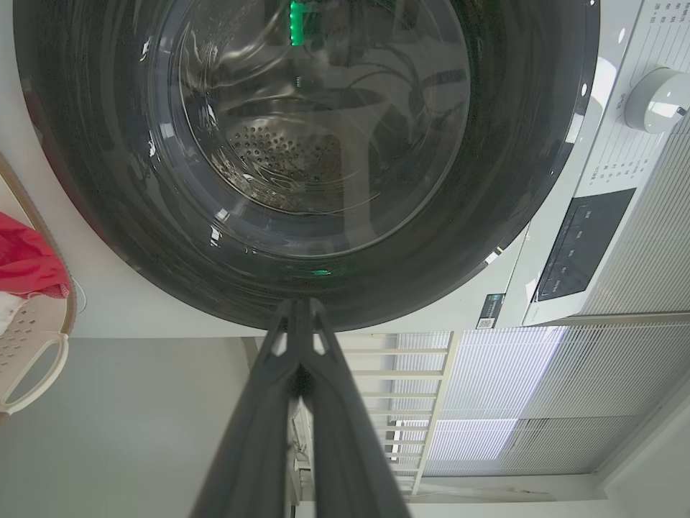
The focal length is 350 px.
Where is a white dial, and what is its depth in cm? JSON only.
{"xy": [658, 101], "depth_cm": 30.1}
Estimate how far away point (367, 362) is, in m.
1.765
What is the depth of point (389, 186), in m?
0.391
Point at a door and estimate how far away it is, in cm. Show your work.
Location: (522, 186)
Edges: (51, 165), (560, 165)
Apparent size = 560 - 51 = 509 px
Actual size ≈ 48.6 cm
Depth = focal length * actual size / apparent size = 350 * 48.6 / 509 = 33.4 cm
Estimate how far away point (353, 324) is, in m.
0.418
